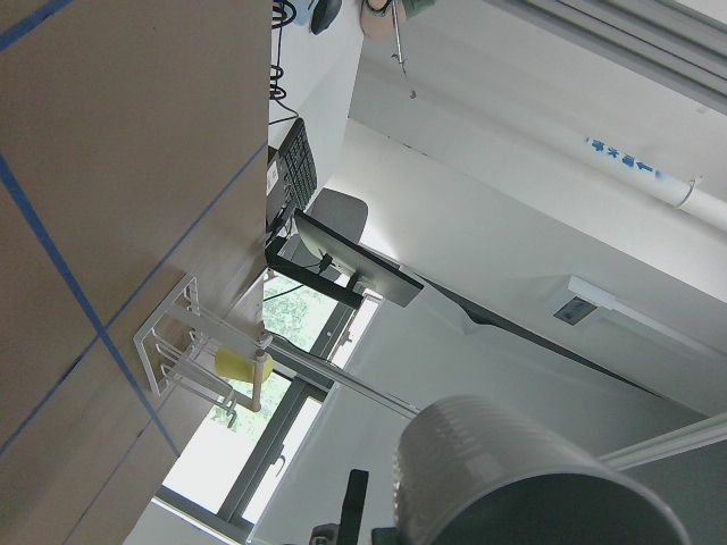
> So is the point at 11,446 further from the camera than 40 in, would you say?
Nope
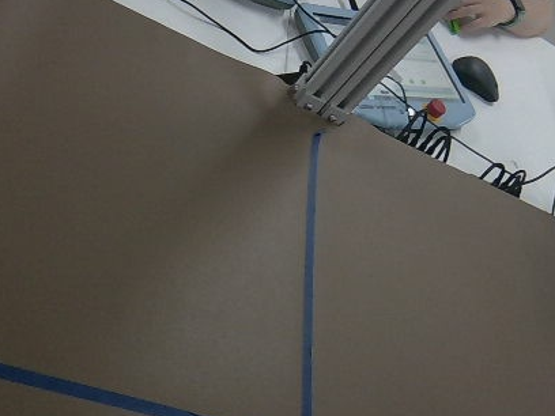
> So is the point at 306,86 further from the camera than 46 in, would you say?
Nope
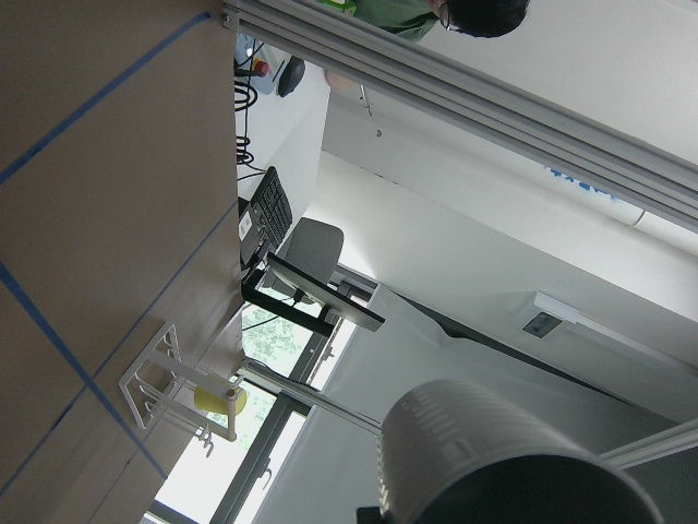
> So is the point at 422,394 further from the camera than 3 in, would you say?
Yep
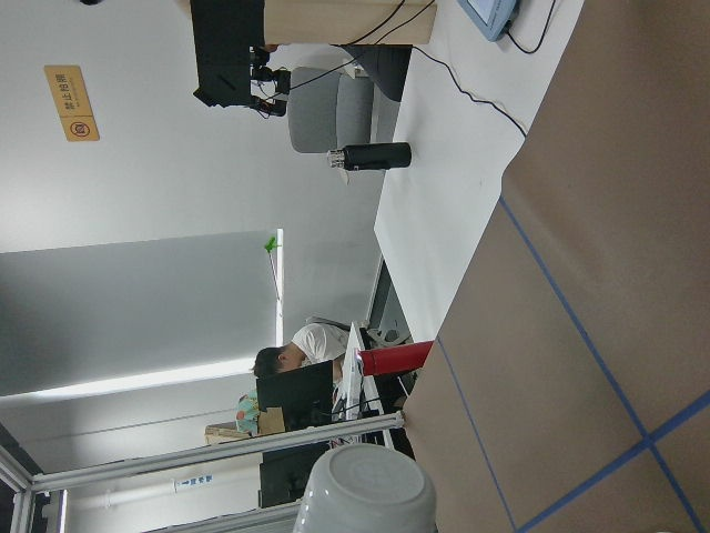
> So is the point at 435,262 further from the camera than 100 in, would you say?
Nope
